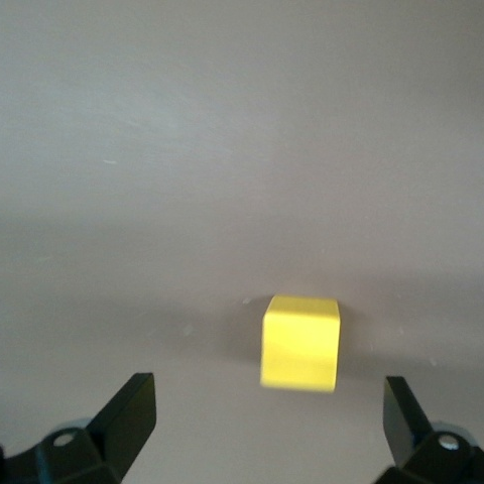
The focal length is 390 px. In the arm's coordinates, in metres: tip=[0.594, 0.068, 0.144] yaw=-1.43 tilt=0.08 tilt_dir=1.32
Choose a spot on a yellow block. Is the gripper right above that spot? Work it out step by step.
Yellow block: at (301, 327)
Going straight down, the gripper lands at: (291, 325)
Offset right in the picture ~ 0.007 m
Offset up in the picture ~ -0.002 m
Picture right, in the arm's axes = (cos(yaw), sin(yaw)) = (cos(-1.43), sin(-1.43)) = (0.140, -0.990)
Picture up, in the arm's axes = (-sin(yaw), cos(yaw)) = (0.990, 0.140)
Move = offset right * picture right + offset up * picture up = 0.007 * (0.140, -0.990) + (-0.002) * (0.990, 0.140) = (-0.001, -0.007) m
Target = tip + move = (0.594, 0.068) + (-0.001, -0.007) = (0.593, 0.061) m
Length of the move = sqrt((-0.001)**2 + (-0.007)**2) = 0.007 m
Lined up (within 0.02 m)? 0.007 < 0.02, so yes
